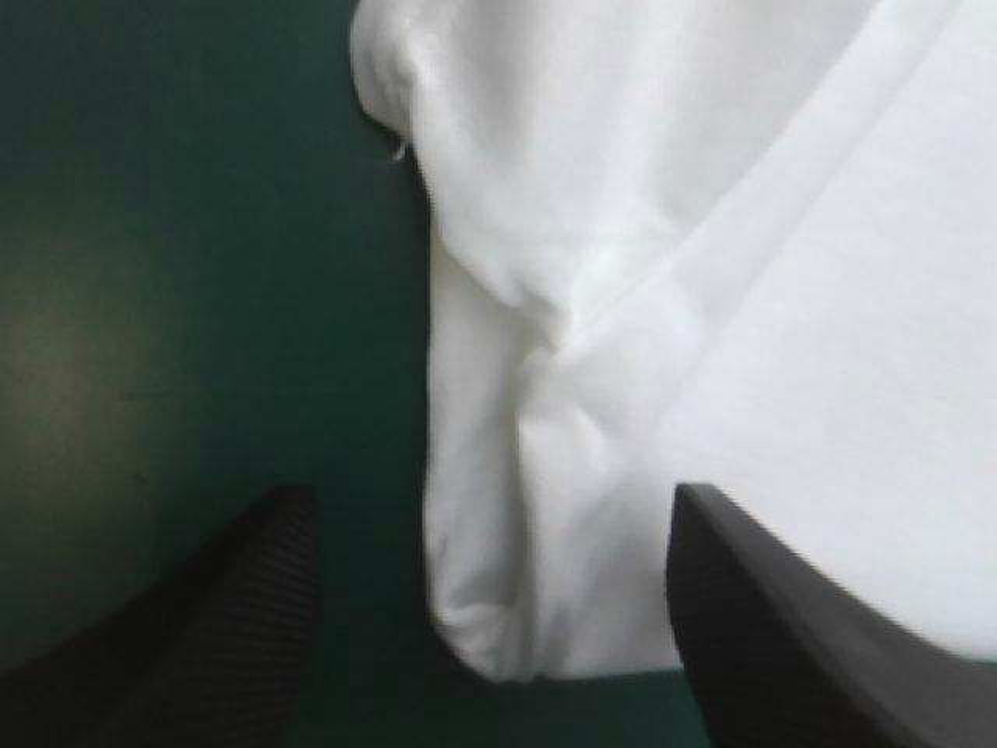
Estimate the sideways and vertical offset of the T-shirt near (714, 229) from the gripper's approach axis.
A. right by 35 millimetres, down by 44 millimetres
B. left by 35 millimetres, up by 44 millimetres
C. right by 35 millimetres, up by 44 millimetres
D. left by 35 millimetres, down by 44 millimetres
C
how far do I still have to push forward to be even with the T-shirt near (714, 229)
21 millimetres
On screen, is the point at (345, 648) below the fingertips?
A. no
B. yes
B
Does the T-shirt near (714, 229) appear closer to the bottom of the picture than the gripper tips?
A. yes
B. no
B
